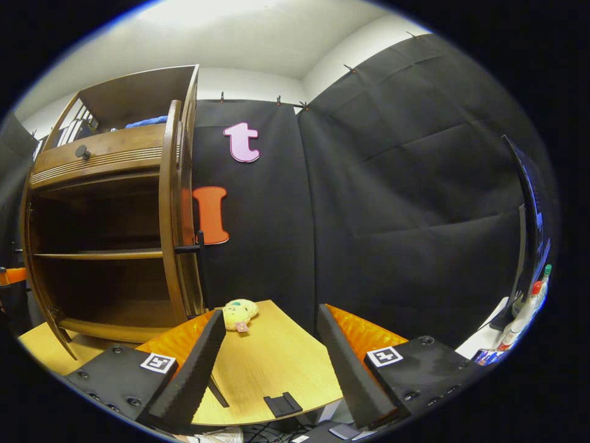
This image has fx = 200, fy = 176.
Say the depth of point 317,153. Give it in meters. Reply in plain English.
Seen from the camera, point 317,153 lies at a depth of 1.146m.
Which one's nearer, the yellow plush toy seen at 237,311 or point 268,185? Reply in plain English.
Between the yellow plush toy seen at 237,311 and point 268,185, the one closer to the camera is the yellow plush toy seen at 237,311.
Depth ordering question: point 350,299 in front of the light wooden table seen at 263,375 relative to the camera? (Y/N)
N
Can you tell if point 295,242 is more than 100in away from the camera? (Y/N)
N
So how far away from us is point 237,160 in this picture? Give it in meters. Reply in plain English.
The distance from the camera to point 237,160 is 1.064m.
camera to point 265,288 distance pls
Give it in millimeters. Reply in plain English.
In this image, the depth of point 265,288 is roughly 1060mm.
